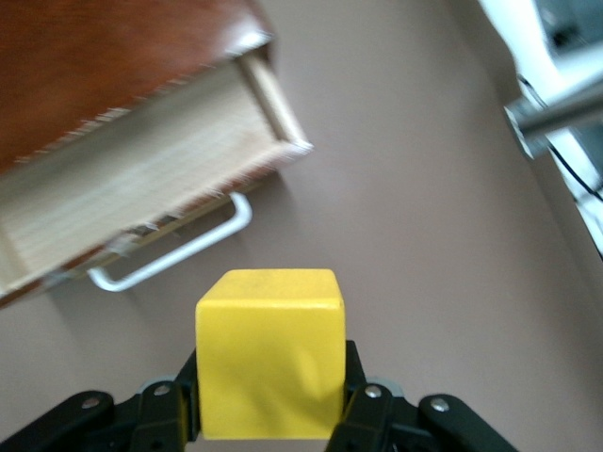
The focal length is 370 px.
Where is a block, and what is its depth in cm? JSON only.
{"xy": [270, 325], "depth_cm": 12.7}
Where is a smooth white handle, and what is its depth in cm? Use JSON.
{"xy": [241, 217], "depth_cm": 38.3}
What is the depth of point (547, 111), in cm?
45.8
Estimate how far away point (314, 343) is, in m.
0.13
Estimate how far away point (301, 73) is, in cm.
52.7
